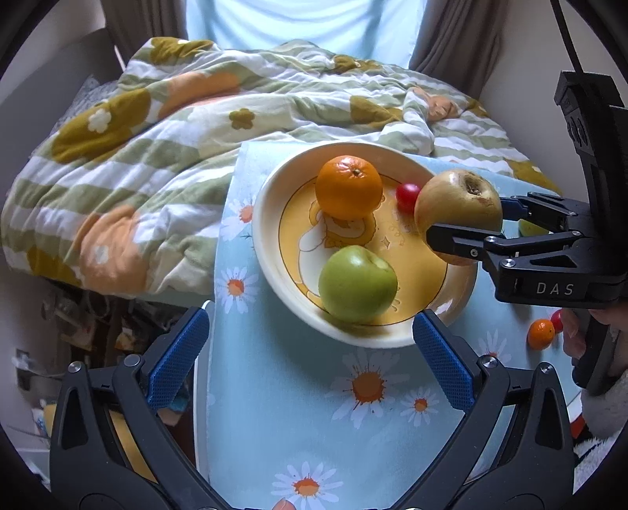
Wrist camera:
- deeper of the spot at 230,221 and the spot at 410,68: The spot at 410,68.
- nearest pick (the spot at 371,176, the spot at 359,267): The spot at 359,267.
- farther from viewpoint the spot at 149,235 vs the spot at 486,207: The spot at 149,235.
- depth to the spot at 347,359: 16.9 centimeters.
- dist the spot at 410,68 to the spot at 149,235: 155.3 centimeters.
